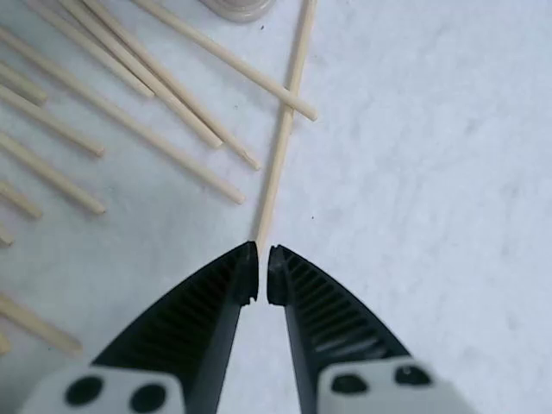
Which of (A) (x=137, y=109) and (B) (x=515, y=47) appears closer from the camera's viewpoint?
(A) (x=137, y=109)

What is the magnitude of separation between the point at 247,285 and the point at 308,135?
97 millimetres

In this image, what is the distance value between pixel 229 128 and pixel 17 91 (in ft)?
0.316

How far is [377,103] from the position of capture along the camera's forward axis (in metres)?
0.205

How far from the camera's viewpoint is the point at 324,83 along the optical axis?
7.94 inches

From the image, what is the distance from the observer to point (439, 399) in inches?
2.84

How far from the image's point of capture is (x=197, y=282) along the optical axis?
11.4cm

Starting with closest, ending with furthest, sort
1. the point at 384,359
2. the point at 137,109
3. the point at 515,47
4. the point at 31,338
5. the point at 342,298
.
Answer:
1. the point at 384,359
2. the point at 342,298
3. the point at 31,338
4. the point at 137,109
5. the point at 515,47

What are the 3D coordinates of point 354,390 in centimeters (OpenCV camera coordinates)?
(1.4, 3.5, 7.4)

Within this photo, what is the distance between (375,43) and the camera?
0.211m

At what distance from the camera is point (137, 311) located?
169 mm

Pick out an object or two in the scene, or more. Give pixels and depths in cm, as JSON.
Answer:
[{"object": "single chopstick", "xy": [283, 138], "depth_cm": 19.1}]

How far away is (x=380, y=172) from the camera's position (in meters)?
0.199

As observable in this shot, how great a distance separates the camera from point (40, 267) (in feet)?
0.542

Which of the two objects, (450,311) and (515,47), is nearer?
(450,311)

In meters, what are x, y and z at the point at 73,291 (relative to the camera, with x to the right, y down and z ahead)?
(-0.089, 0.036, 0.166)

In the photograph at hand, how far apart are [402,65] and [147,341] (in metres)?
0.188

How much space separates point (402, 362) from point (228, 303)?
4.8 centimetres
